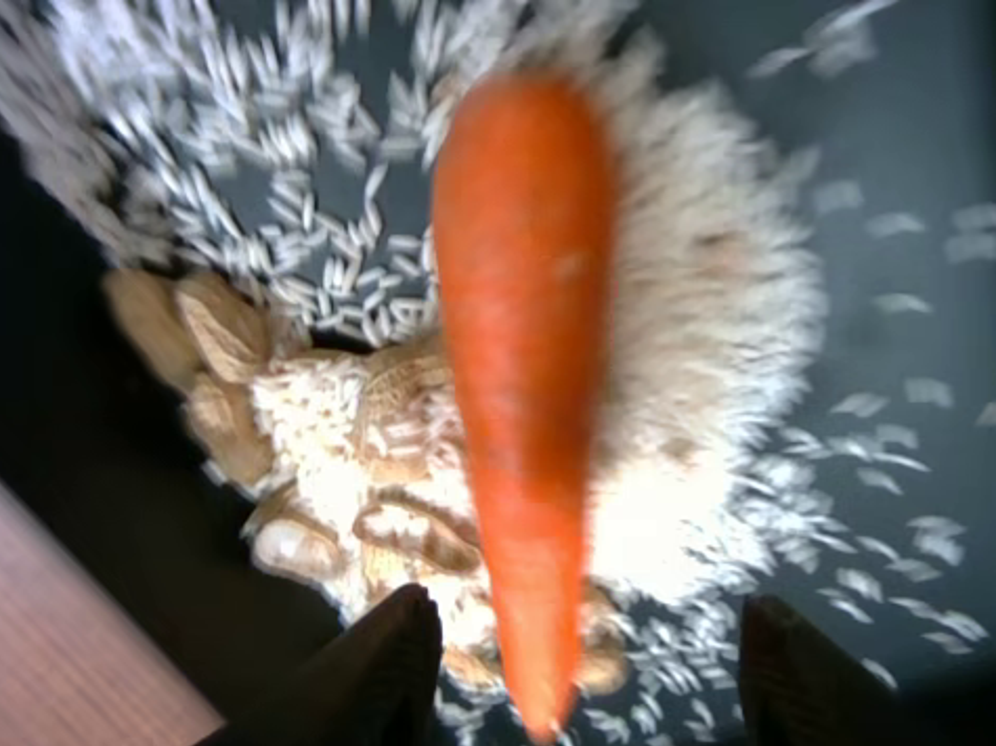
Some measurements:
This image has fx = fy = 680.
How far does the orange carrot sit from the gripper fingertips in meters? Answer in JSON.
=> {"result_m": 0.063}
